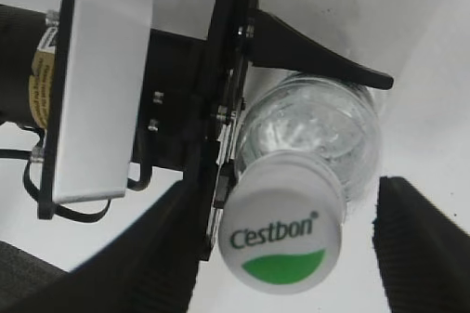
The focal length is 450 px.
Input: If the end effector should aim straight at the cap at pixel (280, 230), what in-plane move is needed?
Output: 0.2 cm left and 0.0 cm down
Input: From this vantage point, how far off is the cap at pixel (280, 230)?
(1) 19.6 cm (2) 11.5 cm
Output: 2
